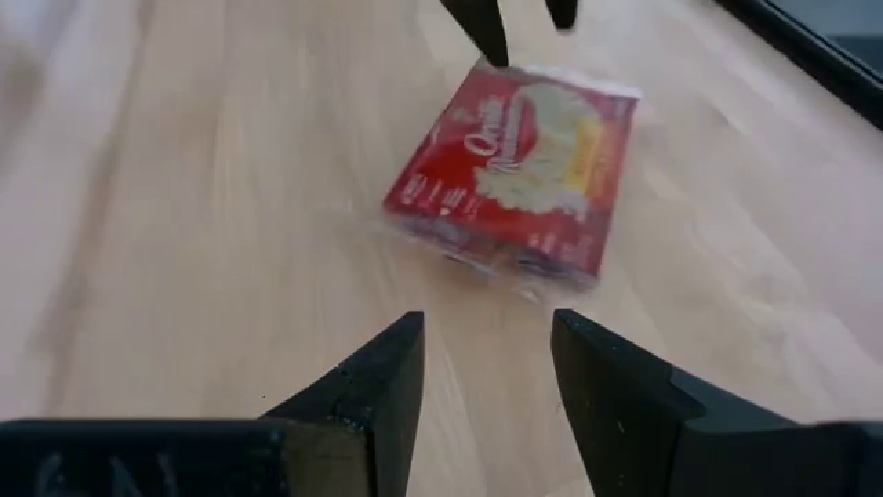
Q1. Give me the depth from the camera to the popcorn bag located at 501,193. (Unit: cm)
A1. About 21.7 cm.

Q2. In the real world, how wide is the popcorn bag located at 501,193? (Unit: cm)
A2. Around 10.6 cm across.

